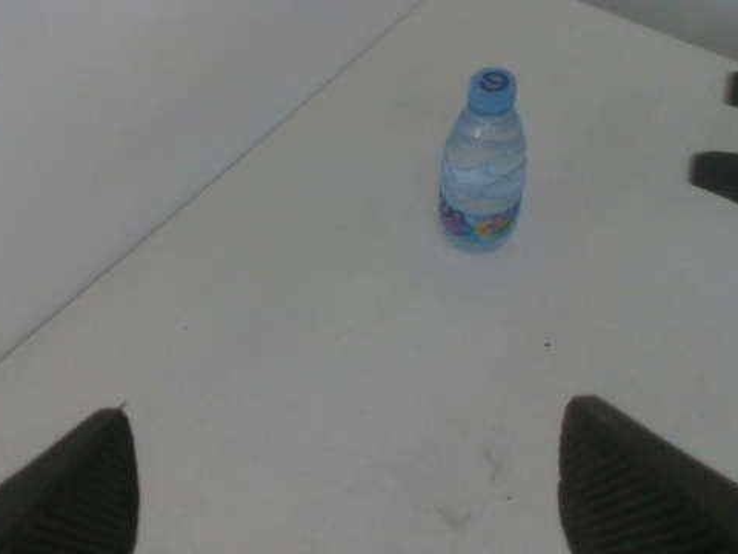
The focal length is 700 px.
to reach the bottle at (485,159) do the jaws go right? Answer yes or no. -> Yes
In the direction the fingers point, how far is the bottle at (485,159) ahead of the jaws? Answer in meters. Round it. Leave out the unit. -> 0.38
